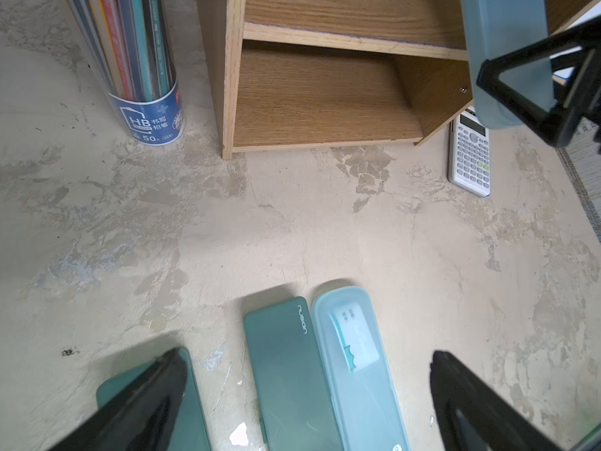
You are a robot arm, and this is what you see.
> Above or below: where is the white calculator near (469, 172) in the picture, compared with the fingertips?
Above
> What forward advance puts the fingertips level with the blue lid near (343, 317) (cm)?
Approximately 15 cm
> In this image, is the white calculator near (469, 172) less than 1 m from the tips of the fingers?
Yes
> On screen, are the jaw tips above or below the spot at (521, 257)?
Below
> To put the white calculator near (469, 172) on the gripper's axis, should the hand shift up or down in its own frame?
Down
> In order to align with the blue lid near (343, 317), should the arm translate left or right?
Right
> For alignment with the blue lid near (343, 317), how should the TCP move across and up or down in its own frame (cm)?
Right by 4 cm, then down by 14 cm
